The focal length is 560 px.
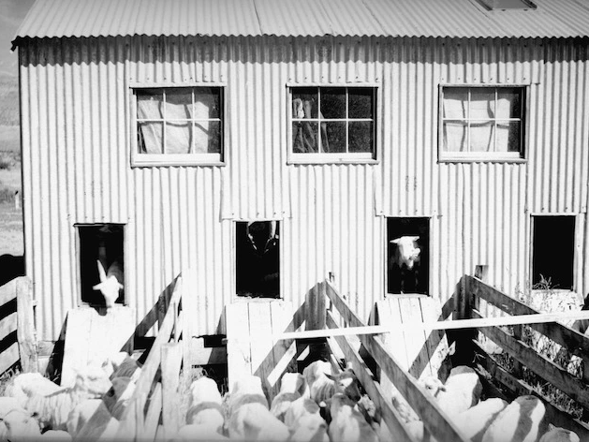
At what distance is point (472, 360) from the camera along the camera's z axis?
33.6ft

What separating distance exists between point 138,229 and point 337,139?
388cm

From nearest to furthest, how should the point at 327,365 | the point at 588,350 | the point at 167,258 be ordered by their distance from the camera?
the point at 588,350 → the point at 327,365 → the point at 167,258

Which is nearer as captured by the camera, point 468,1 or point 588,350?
point 588,350

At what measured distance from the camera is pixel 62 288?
990 cm

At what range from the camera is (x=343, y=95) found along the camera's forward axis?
10055 mm

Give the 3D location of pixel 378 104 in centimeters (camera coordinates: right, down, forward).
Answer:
(151, -208, 1003)

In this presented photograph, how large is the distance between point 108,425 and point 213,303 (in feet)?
13.7

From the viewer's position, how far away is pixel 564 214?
10376 millimetres

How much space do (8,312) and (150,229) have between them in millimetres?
4747

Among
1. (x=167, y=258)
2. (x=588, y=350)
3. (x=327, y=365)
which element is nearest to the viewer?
(x=588, y=350)

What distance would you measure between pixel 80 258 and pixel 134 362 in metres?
2.22

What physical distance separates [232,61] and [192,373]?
542cm

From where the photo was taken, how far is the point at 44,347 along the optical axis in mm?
9884

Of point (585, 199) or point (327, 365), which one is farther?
point (585, 199)

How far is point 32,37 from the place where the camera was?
9408 millimetres

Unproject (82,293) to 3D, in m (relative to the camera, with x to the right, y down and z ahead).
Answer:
(-3.80, 1.30, 10.13)

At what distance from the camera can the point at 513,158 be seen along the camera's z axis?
33.9ft

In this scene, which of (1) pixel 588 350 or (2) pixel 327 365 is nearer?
(1) pixel 588 350

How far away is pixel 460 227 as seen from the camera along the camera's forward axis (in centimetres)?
1032

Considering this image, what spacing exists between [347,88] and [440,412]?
21.7ft

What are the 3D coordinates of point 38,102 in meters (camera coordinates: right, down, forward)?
(-4.38, -2.03, 9.67)

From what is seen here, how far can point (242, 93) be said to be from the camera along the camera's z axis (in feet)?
32.3
